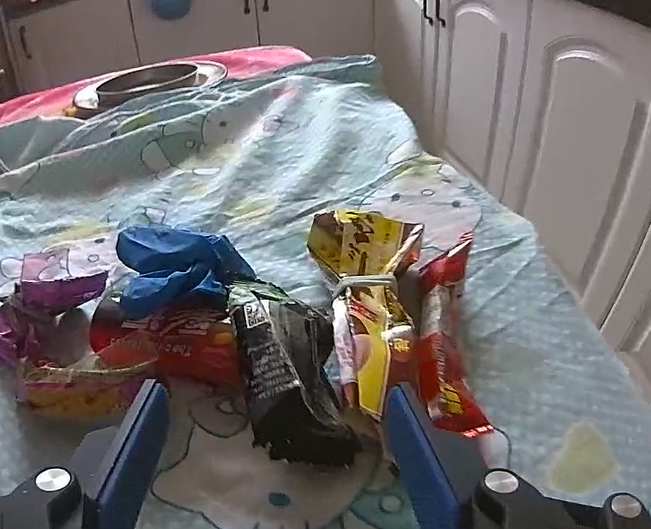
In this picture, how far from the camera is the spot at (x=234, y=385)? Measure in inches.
7.0 in
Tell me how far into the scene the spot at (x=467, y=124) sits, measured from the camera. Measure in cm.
109.9 cm
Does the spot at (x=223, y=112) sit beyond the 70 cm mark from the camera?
no
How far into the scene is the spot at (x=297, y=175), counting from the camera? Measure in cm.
31.7 cm
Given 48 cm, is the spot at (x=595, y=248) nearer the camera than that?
no
